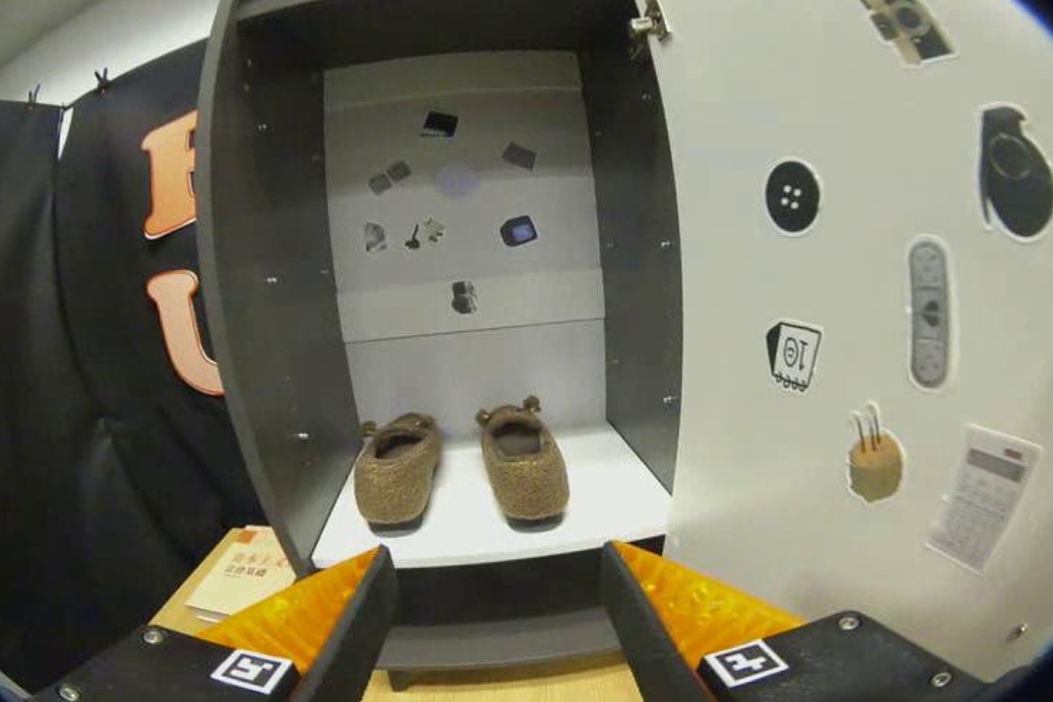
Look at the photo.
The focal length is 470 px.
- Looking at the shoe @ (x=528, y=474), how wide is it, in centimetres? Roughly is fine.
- 7 cm
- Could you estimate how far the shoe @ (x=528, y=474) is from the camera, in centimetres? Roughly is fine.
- 39 cm
